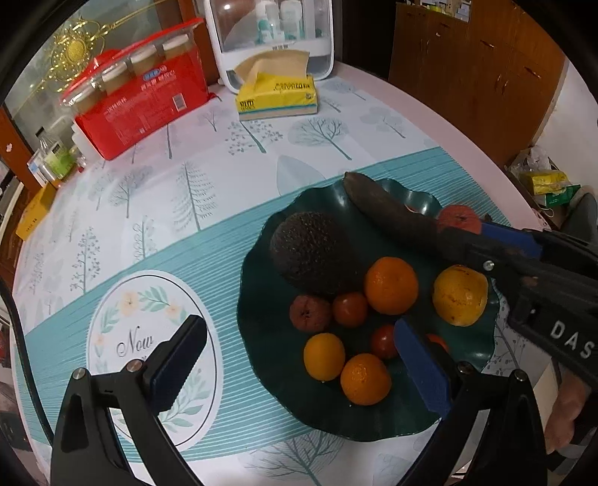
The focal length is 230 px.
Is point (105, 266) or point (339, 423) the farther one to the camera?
point (105, 266)

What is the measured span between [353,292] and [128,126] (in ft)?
1.677

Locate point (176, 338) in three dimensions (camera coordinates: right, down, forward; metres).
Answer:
(-0.052, 0.037, 0.084)

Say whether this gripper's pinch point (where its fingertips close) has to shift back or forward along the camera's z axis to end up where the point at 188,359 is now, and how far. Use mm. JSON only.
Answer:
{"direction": "back", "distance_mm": 43}

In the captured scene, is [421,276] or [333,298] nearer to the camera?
[333,298]

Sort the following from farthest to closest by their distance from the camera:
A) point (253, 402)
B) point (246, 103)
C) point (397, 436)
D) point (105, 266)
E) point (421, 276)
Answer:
1. point (246, 103)
2. point (105, 266)
3. point (421, 276)
4. point (253, 402)
5. point (397, 436)

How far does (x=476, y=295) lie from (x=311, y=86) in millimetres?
367

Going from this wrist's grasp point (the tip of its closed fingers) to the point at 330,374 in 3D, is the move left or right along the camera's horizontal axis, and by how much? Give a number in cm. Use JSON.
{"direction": "right", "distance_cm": 2.3}

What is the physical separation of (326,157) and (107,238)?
33.8cm

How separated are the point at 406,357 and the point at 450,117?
76.49 inches

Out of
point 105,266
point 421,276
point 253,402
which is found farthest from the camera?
point 105,266

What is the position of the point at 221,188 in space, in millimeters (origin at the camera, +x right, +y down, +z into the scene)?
(-97, -82, 272)

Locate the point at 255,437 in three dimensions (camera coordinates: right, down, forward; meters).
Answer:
(-0.036, 0.155, 0.146)

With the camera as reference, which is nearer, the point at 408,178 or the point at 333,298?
the point at 333,298

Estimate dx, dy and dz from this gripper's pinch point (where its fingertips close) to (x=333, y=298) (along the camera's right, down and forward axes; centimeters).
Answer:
(2.7, -0.1, 4.1)

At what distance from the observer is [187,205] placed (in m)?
0.264

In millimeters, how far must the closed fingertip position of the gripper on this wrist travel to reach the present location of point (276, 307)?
59

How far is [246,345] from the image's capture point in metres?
0.161

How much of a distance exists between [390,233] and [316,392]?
0.154 m

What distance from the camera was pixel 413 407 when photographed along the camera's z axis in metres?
0.135

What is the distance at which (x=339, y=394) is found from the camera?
0.151 meters

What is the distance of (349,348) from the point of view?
171mm

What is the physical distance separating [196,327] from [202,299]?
0.383 ft

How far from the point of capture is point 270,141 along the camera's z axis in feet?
1.018

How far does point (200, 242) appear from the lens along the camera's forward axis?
23.6 centimetres

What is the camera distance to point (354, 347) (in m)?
0.172

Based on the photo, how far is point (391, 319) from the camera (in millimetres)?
179
